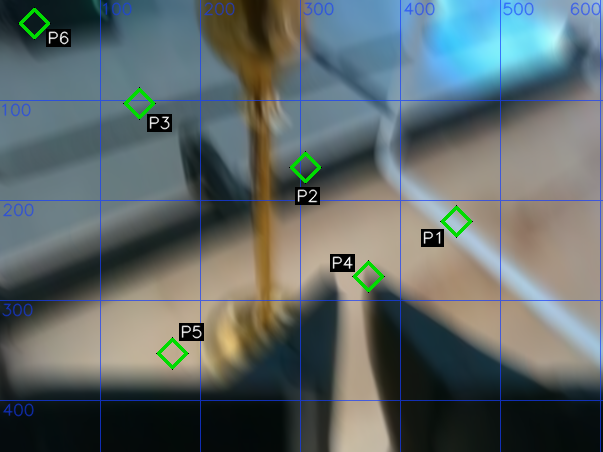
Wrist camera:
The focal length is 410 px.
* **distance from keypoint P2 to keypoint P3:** 1741 millimetres
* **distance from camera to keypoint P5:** 223 millimetres
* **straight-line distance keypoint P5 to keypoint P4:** 125 millimetres
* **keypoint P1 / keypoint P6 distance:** 2488 millimetres
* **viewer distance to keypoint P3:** 1820 millimetres
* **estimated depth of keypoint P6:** 2062 millimetres
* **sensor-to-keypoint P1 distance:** 297 millimetres
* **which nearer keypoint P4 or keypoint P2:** Keypoint P4
